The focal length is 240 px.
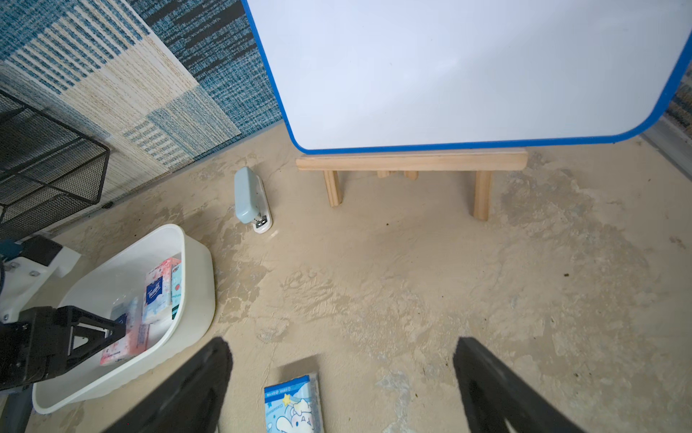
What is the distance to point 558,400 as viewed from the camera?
0.20 meters

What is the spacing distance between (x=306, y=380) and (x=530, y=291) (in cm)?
23.1

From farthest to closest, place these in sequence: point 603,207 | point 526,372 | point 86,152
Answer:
point 86,152
point 603,207
point 526,372

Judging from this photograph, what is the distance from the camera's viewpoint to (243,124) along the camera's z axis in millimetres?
506

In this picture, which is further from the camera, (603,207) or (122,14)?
(122,14)

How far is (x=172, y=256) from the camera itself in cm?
39.3

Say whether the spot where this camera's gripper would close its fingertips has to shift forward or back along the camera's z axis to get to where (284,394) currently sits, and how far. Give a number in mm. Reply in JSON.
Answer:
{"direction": "forward", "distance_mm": 145}

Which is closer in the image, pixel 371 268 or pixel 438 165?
pixel 438 165

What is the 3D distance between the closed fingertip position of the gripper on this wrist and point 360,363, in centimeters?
18.7

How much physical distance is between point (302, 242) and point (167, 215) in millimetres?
320

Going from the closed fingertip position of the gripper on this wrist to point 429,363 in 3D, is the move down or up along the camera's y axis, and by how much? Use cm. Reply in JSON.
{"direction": "down", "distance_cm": 8.4}

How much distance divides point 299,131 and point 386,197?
136 mm

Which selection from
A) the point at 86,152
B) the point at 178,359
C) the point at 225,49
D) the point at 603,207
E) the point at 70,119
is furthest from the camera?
the point at 86,152

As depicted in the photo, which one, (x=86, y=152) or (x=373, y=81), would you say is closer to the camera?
(x=373, y=81)

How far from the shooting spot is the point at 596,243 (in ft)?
0.75

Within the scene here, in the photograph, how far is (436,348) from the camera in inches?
9.34

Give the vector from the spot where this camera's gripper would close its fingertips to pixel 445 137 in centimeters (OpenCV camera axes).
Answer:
(9.4, -11.6, 12.6)

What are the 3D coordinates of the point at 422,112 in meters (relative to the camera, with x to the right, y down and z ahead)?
(0.072, -0.084, 0.215)

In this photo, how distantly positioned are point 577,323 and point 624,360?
3.3cm

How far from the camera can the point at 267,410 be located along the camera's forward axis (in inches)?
9.52

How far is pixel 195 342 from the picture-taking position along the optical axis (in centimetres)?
32.5

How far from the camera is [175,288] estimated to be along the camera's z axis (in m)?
0.35

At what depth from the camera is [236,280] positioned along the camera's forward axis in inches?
13.93

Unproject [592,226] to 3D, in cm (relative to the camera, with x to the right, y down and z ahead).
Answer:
(24.3, 1.1, 23.4)

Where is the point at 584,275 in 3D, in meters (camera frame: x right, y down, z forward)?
(0.222, 0.052, 0.221)

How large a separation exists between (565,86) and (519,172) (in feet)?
0.41

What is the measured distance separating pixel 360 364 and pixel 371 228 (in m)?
0.14
